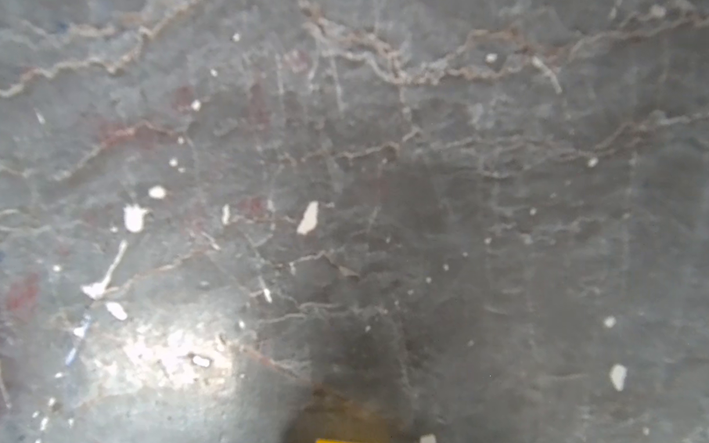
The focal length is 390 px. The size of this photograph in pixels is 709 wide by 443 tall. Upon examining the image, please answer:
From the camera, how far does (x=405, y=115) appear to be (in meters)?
0.079

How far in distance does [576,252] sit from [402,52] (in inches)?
2.13

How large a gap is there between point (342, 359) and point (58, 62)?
7.7cm

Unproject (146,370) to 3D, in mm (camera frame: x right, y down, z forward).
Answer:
(-47, 32, 86)

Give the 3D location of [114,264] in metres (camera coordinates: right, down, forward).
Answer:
(-0.050, 0.009, 0.082)

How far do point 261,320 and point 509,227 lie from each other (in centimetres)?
5.7

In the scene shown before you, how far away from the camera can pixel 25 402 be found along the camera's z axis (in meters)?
0.086

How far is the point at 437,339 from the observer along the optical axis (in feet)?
0.283

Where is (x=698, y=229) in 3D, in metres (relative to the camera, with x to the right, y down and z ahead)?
(0.076, 0.002, 0.084)

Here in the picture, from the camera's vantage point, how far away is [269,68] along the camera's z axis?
3.05 inches

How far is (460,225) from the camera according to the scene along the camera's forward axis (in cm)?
8.3

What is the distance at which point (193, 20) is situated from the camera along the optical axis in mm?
76

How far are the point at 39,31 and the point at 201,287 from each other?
0.169 ft

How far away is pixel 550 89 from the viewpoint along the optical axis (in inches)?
3.11

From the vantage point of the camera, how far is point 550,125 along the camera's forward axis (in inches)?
3.16

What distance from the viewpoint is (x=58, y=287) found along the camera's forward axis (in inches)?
3.25

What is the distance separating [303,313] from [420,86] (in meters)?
0.050

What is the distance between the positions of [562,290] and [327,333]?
54 millimetres
